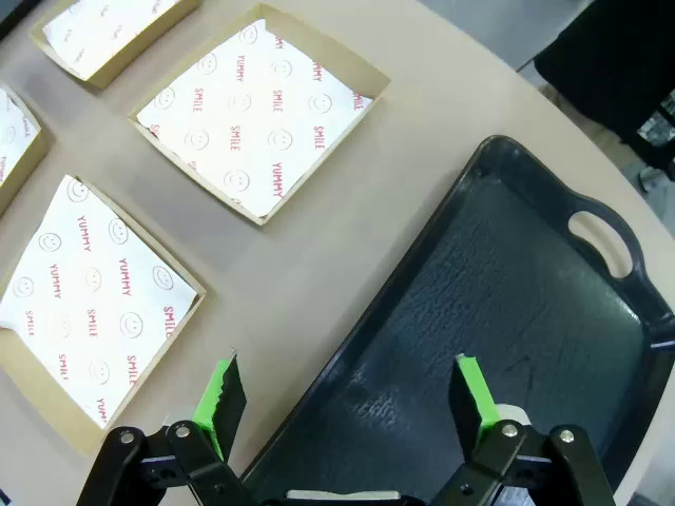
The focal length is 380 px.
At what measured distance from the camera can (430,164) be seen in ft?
0.922

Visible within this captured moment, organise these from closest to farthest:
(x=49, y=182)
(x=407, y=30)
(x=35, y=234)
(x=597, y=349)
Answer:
1. (x=35, y=234)
2. (x=49, y=182)
3. (x=597, y=349)
4. (x=407, y=30)

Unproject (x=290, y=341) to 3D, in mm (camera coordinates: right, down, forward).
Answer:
(-32, 53, 247)

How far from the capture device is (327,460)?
0.230 m

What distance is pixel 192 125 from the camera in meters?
0.259

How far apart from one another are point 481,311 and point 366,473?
5.51 inches

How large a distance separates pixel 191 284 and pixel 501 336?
0.222 m

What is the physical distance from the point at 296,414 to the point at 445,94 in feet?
0.893

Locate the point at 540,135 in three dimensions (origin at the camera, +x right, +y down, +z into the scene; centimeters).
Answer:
(18.5, -11.5, 30.4)

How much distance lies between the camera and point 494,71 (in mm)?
310

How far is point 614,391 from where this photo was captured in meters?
0.269

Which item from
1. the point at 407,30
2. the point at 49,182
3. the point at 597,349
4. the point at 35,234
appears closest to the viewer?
the point at 35,234

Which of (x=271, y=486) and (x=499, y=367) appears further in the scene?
(x=499, y=367)

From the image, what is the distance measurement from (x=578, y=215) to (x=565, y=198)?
0.027 m

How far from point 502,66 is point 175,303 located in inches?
13.81

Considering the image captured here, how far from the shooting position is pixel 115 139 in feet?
0.829

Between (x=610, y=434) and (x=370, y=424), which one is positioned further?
(x=610, y=434)

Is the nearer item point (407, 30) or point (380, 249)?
point (380, 249)

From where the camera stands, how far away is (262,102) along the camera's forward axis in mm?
268

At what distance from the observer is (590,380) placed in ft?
0.875

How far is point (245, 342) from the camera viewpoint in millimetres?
243

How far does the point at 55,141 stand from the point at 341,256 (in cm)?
25.6

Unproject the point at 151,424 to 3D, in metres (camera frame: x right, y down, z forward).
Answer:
(-0.128, 0.112, 0.224)
